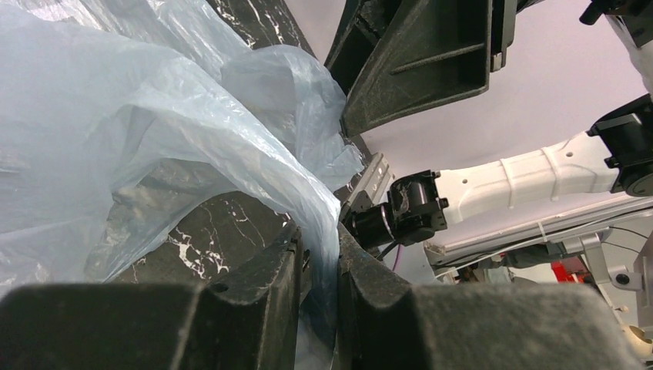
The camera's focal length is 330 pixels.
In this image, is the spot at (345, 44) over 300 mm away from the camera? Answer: no
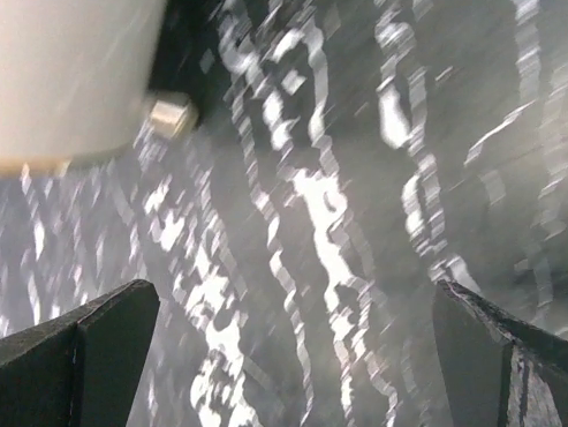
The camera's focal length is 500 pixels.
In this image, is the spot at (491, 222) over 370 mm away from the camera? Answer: no
